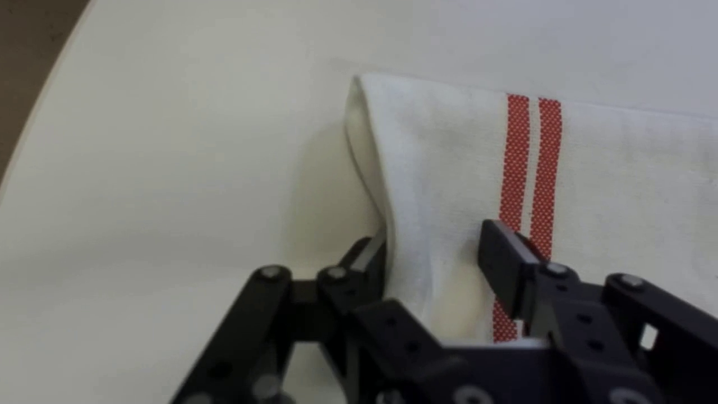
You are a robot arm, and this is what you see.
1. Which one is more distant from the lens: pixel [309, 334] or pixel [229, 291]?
pixel [229, 291]
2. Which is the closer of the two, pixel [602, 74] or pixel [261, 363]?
pixel [261, 363]
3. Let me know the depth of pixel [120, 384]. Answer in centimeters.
around 14.6 cm
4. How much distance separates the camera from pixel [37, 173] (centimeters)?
around 14.6 cm
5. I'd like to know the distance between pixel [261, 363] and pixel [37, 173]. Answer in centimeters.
around 11.8 cm
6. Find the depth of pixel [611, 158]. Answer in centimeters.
around 18.3 cm
